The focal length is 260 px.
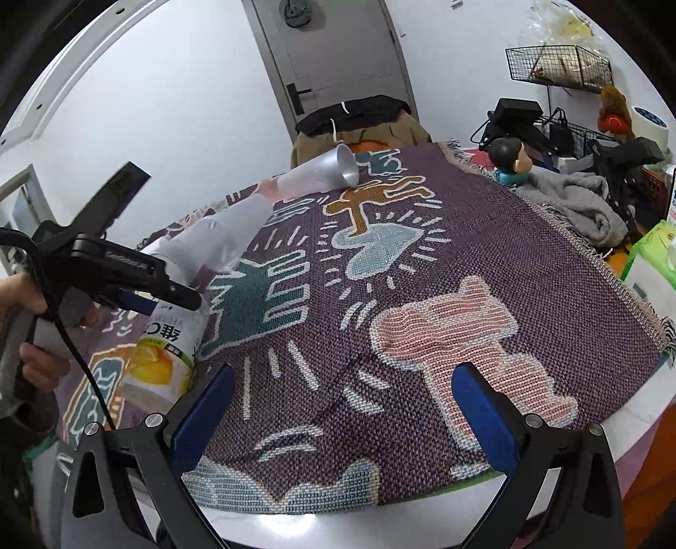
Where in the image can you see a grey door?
[333, 55]

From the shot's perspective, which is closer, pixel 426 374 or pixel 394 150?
pixel 426 374

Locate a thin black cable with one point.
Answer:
(70, 342)

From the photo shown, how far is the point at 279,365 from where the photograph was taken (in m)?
0.201

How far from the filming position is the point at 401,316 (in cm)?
19.7

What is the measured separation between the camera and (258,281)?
298mm

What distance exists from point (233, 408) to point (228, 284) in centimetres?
18.1

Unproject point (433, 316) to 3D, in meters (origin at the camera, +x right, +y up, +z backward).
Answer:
(0.069, -0.019, -0.188)

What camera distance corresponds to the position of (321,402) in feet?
0.534

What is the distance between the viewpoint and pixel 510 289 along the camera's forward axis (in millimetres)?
186

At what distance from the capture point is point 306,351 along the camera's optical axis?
0.666ft

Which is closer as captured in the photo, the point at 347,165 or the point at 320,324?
the point at 320,324

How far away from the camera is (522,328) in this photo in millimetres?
158

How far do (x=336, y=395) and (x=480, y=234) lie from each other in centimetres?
22.0

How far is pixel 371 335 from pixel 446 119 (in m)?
1.410

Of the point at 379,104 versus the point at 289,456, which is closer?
the point at 289,456

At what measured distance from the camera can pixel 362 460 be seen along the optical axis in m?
0.128

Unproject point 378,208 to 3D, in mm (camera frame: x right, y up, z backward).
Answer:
(52, 117, -355)

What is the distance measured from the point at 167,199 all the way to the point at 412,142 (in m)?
1.787
